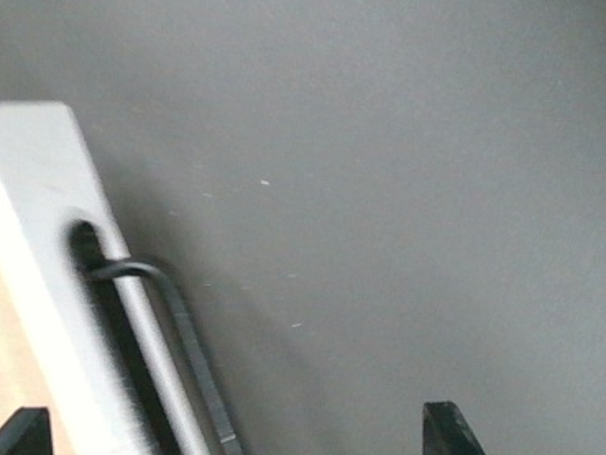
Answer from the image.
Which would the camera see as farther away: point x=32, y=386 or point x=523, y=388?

Point x=523, y=388.

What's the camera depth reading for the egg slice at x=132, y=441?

I can't find the egg slice in this picture.

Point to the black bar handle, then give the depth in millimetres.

x=194, y=411, 274 mm

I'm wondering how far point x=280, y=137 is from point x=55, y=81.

Approx. 149 mm.

